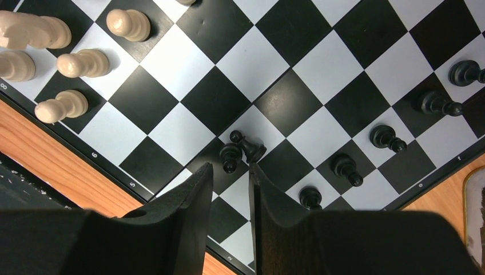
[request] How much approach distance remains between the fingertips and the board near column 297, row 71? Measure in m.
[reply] around 0.044 m
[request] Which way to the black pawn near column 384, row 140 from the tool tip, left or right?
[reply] right
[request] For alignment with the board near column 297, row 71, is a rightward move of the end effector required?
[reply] yes
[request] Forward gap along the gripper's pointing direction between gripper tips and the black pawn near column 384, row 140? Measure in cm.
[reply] around 1.7 cm
